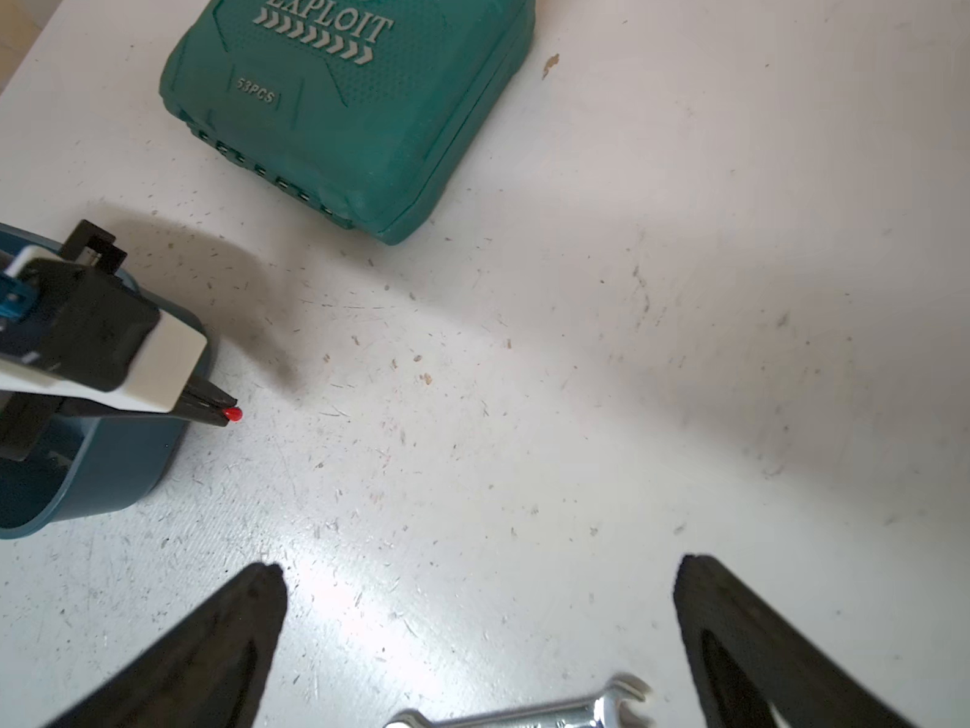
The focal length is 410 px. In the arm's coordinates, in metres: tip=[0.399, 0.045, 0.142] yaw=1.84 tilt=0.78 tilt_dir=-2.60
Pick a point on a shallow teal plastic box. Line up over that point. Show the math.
Shallow teal plastic box: at (129, 463)
Where the gripper would land: (539, 527)
Gap right in the picture ≈ -0.258 m
Gap up in the picture ≈ 0.030 m
Picture right, in the arm's axes = (cos(yaw), sin(yaw)) = (cos(1.84), sin(1.84)) = (-0.266, 0.964)
Picture up, in the arm's axes = (-sin(yaw), cos(yaw)) = (-0.964, -0.266)
Move = gap right · picture right + gap up · picture up = -0.258 · (-0.266, 0.964) + 0.030 · (-0.964, -0.266) = (0.040, -0.257) m
Goal = tip + move = (0.399, 0.045) + (0.040, -0.257) = (0.439, -0.212) m
Length of the move = √(0.040² + (-0.257)²) = 0.260 m
Lined up before the move (within 0.02 m)? 0.260 ≥ 0.02, so no
